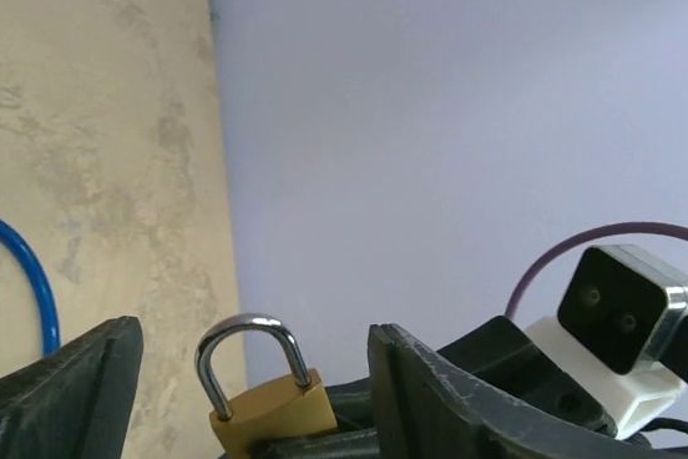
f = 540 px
> Should the gripper move to the right or to the left in order to line up with the silver shackle at [301, 372]?
A) left B) right
B)
> where is the small brass padlock at [282, 409] relative to the silver shackle at [301, 372] in camera left/right, up/down, forward/back terms? Answer in mm. Roughly is fine.
left 6 millimetres, down 11 millimetres and back 2 millimetres
